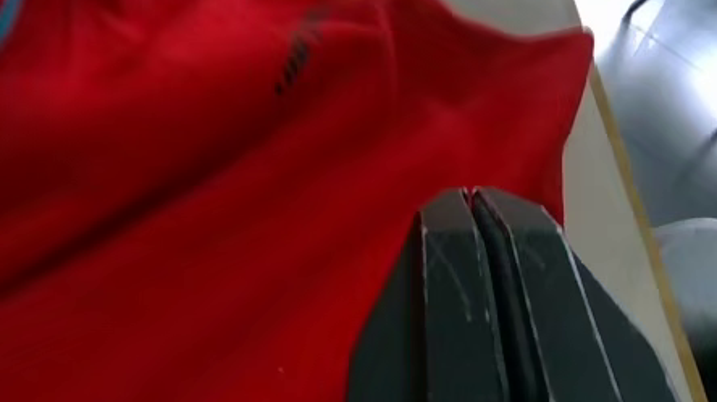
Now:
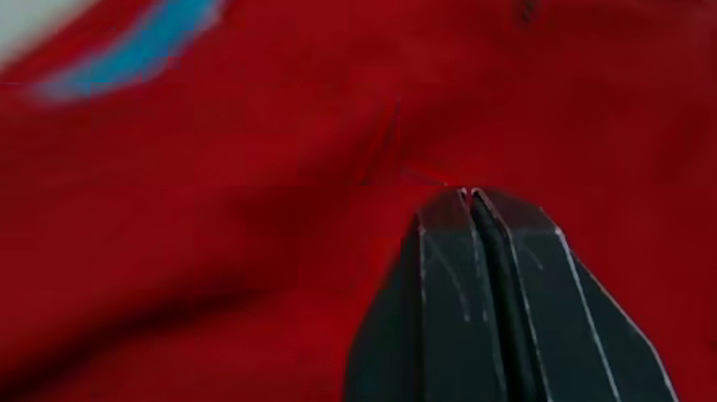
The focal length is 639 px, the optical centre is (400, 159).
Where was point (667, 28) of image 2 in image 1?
[403, 96]
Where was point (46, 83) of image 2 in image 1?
out of view
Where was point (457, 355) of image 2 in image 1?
on the gripper
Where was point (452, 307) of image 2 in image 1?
on the gripper
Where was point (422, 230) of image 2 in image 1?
on the gripper
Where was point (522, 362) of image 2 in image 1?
on the gripper
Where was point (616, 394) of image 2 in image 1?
on the gripper
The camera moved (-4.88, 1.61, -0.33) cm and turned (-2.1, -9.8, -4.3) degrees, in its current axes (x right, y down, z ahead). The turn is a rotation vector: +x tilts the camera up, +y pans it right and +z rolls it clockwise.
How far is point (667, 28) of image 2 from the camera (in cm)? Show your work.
In image 1: (403, 96)
Lens distortion: small
Corrected for the turn = (403, 96) rotated by (2.1, 9.8, 4.3) degrees = (519, 76)
Disparity in x = 519 - 667 = -148 px
Pixels from centre = 519 - 400 = 119 px
Depth = (focal length * move right - pixels from centre * move ahead) / disparity = (639 * (-4.88) - 119 * (-0.33)) / (-148) = (-3118.32 - (-39.27)) / (-148) = -3079.05 / (-148) = 20.8 cm
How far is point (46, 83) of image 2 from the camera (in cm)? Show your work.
In image 1: out of view, so can't triangulate
Depth ≈ 14.3 cm
